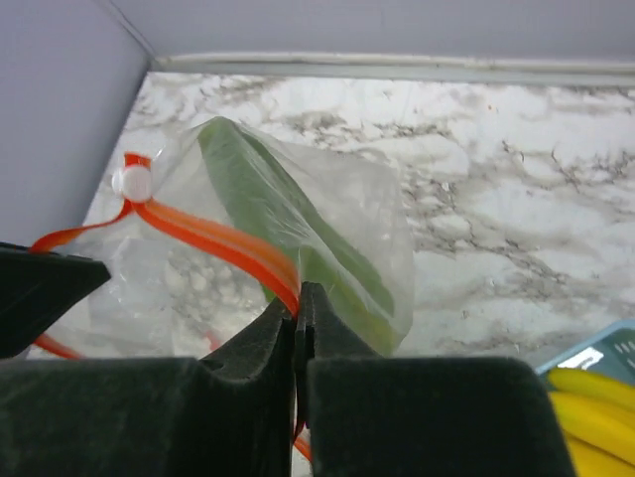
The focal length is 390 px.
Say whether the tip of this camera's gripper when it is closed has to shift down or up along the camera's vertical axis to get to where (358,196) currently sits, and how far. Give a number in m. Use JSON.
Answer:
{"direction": "up", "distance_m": 0.075}

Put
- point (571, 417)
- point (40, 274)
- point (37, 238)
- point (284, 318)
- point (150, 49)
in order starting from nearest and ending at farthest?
point (284, 318) < point (40, 274) < point (571, 417) < point (37, 238) < point (150, 49)

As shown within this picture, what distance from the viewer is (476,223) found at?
0.44 metres

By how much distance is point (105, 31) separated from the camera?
0.68 meters

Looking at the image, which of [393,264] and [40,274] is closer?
[40,274]

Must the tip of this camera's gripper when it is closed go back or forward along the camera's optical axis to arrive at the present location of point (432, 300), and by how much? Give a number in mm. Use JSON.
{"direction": "forward", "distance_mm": 288}

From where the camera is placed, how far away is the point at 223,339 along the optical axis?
52.0cm

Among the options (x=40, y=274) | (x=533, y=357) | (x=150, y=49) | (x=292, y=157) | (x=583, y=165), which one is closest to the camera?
(x=40, y=274)

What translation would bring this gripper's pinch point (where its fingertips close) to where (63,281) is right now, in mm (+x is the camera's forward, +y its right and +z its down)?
(83, -147, 7)

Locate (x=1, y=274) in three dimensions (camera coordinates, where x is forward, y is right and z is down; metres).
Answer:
(0.203, -0.167, 0.018)

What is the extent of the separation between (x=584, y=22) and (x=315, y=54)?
350mm

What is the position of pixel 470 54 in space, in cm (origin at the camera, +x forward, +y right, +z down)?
(50.6, 19.8, -24.3)

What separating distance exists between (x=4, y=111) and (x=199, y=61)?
312 mm

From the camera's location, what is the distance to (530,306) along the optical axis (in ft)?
1.31

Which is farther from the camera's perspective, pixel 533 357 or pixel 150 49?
pixel 150 49

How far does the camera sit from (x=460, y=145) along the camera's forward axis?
0.47m

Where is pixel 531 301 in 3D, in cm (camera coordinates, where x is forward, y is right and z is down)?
(40.1, 21.9, 6.3)

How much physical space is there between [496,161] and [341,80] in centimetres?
25.1

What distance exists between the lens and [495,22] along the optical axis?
0.45m

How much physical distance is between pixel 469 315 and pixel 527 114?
24.6 centimetres

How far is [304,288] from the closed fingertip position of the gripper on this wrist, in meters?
0.02

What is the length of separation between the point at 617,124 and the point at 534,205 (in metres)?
0.12

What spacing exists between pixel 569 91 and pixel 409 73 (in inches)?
7.68

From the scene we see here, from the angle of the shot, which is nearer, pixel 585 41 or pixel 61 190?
pixel 585 41

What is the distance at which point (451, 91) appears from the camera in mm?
499

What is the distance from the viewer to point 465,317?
0.42 m

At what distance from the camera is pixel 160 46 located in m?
0.73
